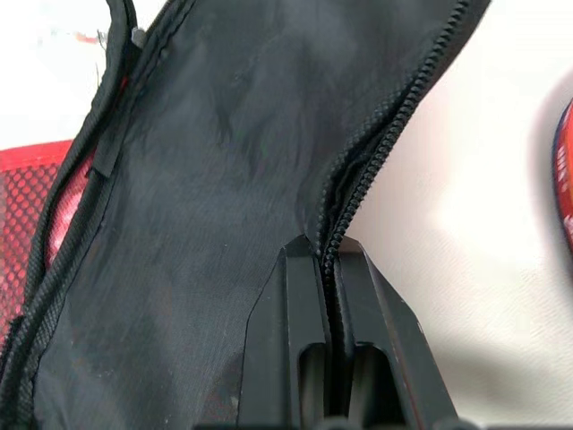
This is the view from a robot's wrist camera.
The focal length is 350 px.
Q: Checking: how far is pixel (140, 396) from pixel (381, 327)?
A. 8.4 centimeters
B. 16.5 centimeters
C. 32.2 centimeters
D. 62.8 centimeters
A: A
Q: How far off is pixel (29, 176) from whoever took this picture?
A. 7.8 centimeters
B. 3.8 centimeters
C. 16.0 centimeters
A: C
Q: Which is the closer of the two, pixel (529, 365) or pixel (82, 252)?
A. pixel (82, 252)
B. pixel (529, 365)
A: B
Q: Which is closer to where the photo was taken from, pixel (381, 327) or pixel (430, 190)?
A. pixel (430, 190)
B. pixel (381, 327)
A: B
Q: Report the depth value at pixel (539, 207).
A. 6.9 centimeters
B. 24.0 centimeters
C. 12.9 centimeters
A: C
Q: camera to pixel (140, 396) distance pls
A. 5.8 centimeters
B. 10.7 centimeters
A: B
